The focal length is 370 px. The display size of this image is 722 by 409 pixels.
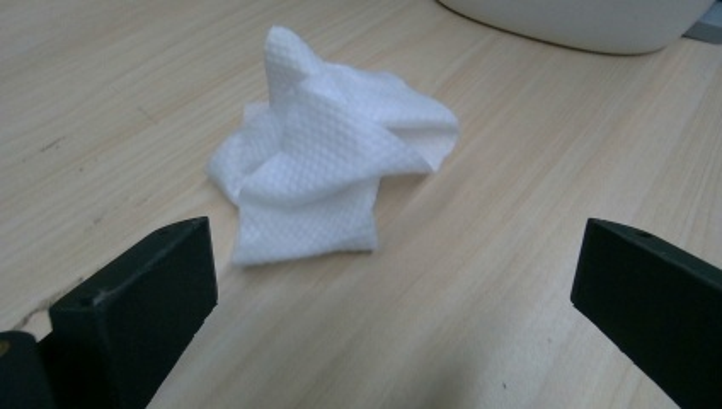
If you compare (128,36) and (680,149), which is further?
(128,36)

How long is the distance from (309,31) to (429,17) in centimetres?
8.2

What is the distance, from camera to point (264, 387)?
0.425ft

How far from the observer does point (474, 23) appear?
0.24 m

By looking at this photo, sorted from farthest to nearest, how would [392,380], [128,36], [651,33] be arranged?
[128,36] → [651,33] → [392,380]

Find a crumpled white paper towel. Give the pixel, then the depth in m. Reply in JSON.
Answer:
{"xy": [319, 154], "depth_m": 0.145}

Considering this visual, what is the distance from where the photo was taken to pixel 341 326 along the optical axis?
0.14 m

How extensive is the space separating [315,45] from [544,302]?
192 millimetres

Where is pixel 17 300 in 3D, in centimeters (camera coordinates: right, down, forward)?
(-13.5, 3.8, 14.4)

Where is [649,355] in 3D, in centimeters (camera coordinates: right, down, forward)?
(5.4, 2.8, 6.8)

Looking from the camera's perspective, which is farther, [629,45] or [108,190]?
[629,45]

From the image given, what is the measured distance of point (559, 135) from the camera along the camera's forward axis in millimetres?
193

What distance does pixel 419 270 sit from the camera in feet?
0.50

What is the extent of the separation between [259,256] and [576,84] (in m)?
0.20

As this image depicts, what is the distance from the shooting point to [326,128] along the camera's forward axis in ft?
0.47

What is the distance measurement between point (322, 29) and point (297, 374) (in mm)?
205

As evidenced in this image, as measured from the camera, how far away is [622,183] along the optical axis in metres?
0.18

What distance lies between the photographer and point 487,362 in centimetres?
13.5
